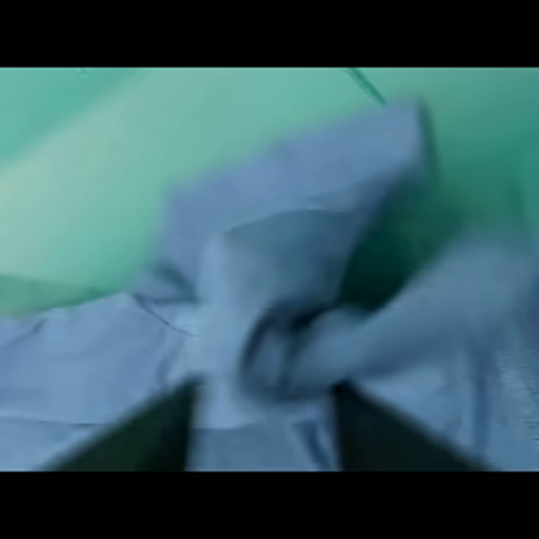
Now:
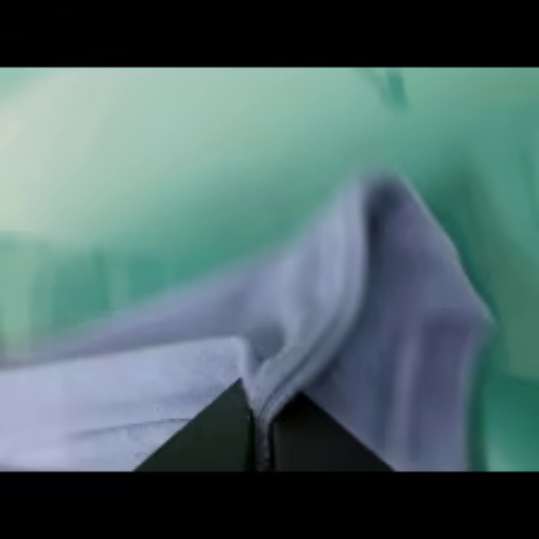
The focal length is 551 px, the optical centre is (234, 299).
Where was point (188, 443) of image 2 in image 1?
on the gripper
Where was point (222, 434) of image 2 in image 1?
on the gripper
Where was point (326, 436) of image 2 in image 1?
on the gripper
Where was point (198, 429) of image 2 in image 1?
on the gripper
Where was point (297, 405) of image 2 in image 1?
on the gripper
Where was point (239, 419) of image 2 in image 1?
on the gripper
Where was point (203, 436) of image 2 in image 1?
on the gripper
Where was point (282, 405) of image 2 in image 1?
on the gripper
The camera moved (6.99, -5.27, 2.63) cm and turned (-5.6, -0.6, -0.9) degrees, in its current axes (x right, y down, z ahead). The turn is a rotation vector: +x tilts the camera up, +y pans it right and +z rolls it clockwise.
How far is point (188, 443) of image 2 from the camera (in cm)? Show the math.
In image 1: it moves with the camera, so can't triangulate
Depth ≈ 11.6 cm
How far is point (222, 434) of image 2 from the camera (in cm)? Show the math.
In image 1: it moves with the camera, so can't triangulate
Depth ≈ 12.0 cm
